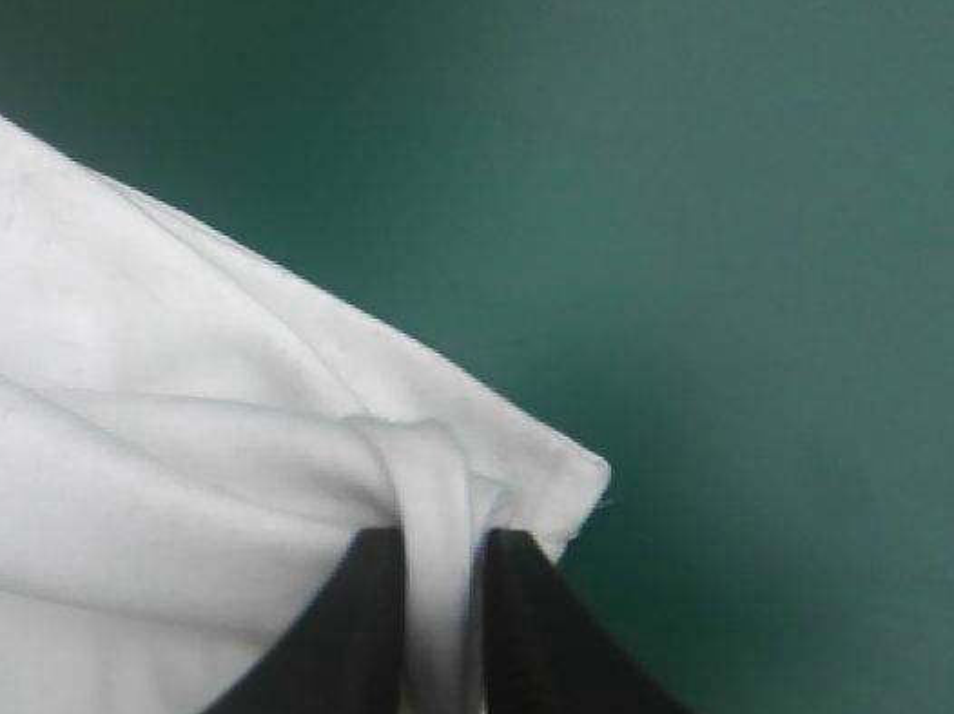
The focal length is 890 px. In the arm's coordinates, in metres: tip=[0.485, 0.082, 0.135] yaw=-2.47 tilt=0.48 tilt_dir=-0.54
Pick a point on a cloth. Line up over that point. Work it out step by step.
Cloth: pixel (131, 435)
Going straight down, the gripper lands at: (442, 593)
Error right in the image ~ -0.061 m
Error up in the image ~ 0.020 m
Image right, in the arm's axes = (cos(yaw), sin(yaw)) = (cos(-2.47), sin(-2.47)) = (-0.783, -0.622)
Image up, in the arm's axes = (-sin(yaw), cos(yaw)) = (0.622, -0.783)
Move = error right * image right + error up * image up = -0.061 * (-0.783, -0.622) + 0.020 * (0.622, -0.783) = (0.060, 0.022) m
Goal = tip + move = (0.485, 0.082) + (0.060, 0.022) = (0.545, 0.104) m
Length of the move = sqrt(0.060**2 + 0.022**2) = 0.064 m
Already lined up (within 0.02 m)? 0.064 >= 0.02, so no
